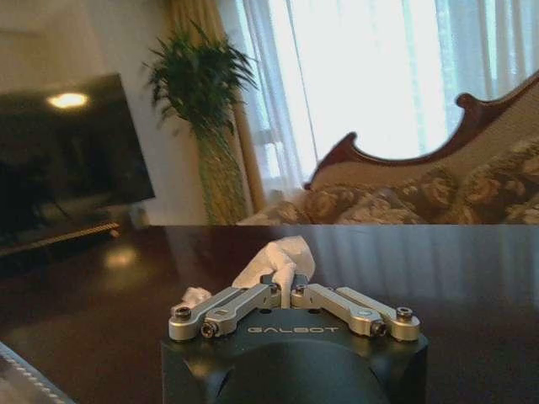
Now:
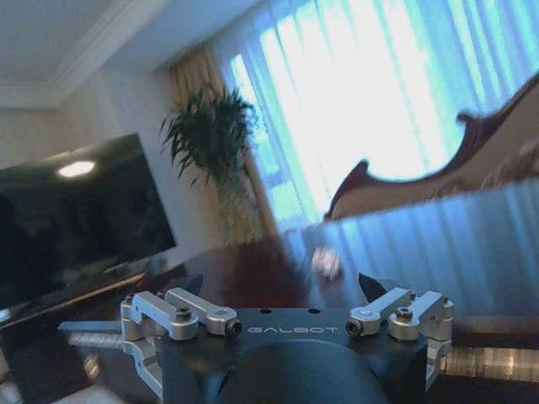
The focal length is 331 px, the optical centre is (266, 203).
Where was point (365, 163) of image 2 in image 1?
[354, 135]
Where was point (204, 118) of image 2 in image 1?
[188, 66]
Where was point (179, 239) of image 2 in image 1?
[158, 191]
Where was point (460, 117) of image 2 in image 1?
[459, 102]
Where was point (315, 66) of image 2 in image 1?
[320, 17]
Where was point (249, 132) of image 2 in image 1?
[239, 86]
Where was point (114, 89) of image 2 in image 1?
[97, 19]
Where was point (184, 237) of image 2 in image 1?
[164, 189]
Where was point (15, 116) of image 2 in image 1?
out of view
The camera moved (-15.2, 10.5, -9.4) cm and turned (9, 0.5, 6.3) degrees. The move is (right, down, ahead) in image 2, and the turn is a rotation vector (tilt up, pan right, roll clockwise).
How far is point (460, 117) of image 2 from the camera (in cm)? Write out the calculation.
Match in image 1: (459, 102)
Lens distortion: small
Corrected for the turn = (459, 102) rotated by (-9, -0.5, -6.3) degrees = (439, 138)
Parallax in x = 439 - 460 = -21 px
Pixels from centre = 439 - 266 = 173 px
Depth = (focal length * move right - pixels from centre * move ahead) / parallax = (331 * (-15.2) - 173 * (-9.4)) / (-21) = (-5031.2 - (-1626.2)) / (-21) = -3405 / (-21) = 162.1 cm
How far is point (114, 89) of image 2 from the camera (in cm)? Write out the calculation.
Match in image 1: (97, 19)
Lens distortion: small
Corrected for the turn = (97, 19) rotated by (-9, -0.5, -6.3) degrees = (89, 99)
Parallax in x = 89 - 114 = -25 px
Pixels from centre = 89 - 266 = -177 px
Depth = (focal length * move right - pixels from centre * move ahead) / parallax = (331 * (-15.2) - (-177) * (-9.4)) / (-25) = (-5031.2 - 1663.8) / (-25) = -6695 / (-25) = 267.8 cm
